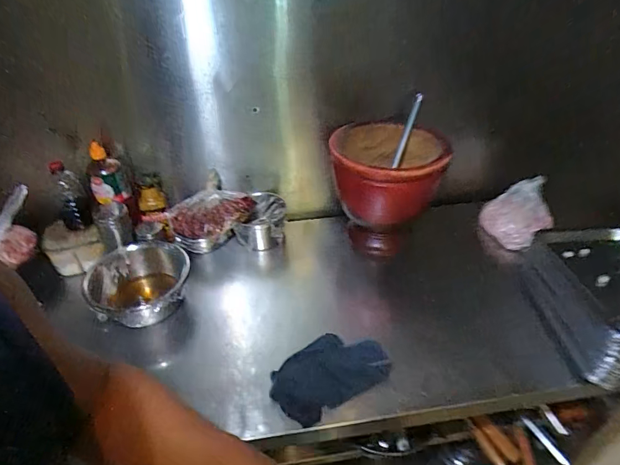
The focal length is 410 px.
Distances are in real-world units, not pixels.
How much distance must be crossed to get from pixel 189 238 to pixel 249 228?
0.472 feet

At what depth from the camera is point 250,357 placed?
31.34 inches

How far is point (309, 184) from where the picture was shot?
107.9 centimetres

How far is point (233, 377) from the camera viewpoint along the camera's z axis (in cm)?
76.6

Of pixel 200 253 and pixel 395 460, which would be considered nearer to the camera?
pixel 200 253

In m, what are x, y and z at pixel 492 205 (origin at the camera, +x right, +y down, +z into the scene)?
(0.498, -0.075, 1.118)

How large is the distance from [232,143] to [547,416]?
40.03 inches

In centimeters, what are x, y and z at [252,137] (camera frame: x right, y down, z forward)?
(-14.4, -24.1, 103.3)

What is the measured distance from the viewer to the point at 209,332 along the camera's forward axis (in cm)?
86.1

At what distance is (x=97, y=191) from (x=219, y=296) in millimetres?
362

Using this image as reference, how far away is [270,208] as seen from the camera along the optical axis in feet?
3.35

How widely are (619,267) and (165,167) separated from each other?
1.02 meters

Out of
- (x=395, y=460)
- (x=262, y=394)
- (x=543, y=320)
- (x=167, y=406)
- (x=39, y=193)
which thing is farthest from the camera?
(x=395, y=460)

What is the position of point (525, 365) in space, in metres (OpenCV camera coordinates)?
(0.409, 0.251, 0.777)

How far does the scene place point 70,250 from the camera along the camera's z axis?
936 mm

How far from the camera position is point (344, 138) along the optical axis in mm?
1001

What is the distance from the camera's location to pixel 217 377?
0.77m

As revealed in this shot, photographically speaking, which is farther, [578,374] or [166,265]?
[166,265]

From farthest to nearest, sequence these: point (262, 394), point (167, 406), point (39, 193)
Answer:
point (39, 193) > point (262, 394) > point (167, 406)

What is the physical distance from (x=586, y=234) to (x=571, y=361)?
0.30 meters

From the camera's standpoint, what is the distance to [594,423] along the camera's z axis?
3.222 ft

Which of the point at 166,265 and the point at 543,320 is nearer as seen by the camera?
the point at 543,320

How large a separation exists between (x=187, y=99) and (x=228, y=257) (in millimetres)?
385
